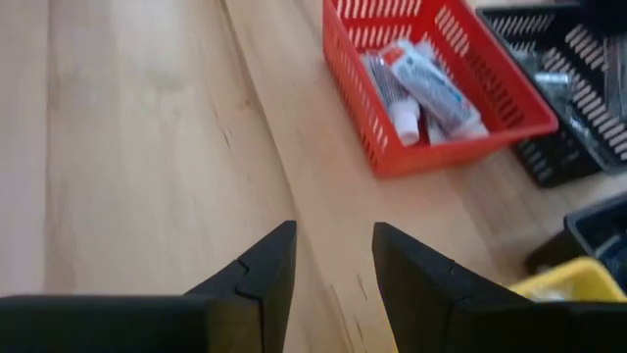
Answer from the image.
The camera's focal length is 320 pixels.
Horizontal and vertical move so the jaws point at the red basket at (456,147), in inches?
right by 2.8 inches, up by 0.4 inches

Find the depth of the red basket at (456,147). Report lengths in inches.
approximately 7.0 inches

